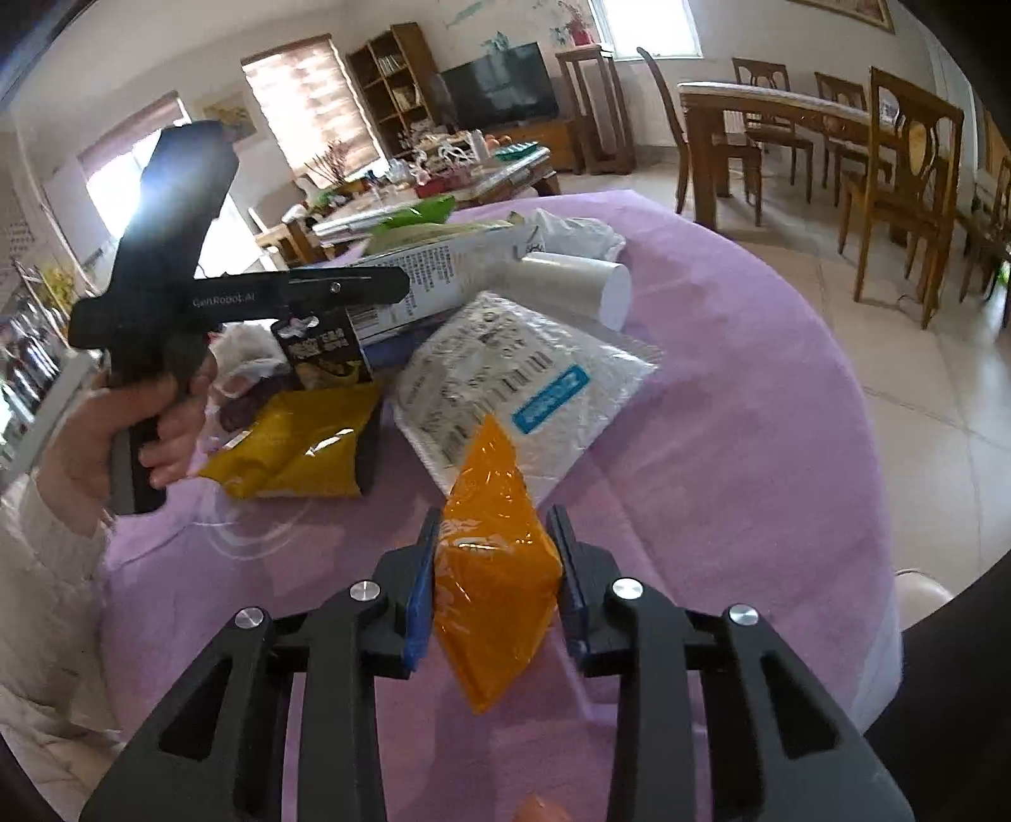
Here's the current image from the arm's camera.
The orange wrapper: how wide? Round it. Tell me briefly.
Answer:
To grasp the orange wrapper, the gripper must open about 3 centimeters.
